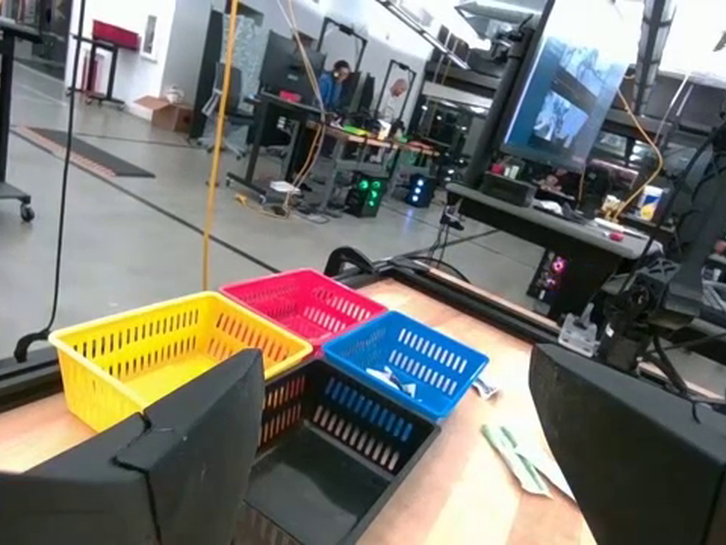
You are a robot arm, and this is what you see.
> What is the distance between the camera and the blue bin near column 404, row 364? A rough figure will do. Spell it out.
five hundred twelve millimetres
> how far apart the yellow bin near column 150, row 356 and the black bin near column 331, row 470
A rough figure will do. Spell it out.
one hundred sixty-one millimetres
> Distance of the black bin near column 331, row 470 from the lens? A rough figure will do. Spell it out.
three hundred fifty-one millimetres
